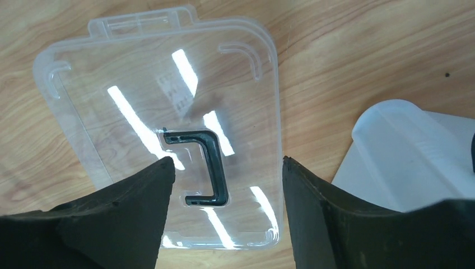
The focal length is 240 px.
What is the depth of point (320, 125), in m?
0.190
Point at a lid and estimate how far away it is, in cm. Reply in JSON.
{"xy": [159, 87], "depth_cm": 18.5}
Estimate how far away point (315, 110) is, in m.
0.184
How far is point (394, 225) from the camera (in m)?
0.044
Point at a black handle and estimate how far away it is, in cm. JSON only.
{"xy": [205, 137], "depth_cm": 19.7}
